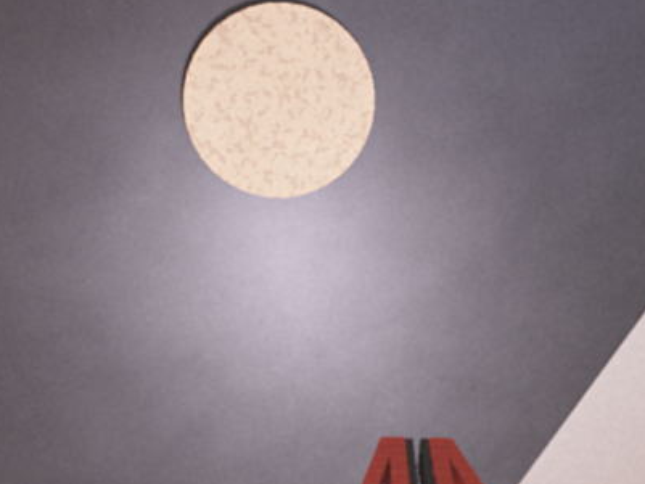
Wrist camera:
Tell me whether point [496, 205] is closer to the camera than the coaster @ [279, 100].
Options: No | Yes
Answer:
No
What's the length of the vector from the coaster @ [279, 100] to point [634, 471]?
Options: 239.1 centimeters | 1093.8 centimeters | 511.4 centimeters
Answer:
239.1 centimeters
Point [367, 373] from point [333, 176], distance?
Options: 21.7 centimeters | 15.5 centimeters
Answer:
15.5 centimeters
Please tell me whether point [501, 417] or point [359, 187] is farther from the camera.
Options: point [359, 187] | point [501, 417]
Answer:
point [501, 417]
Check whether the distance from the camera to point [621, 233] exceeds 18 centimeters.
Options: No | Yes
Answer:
Yes
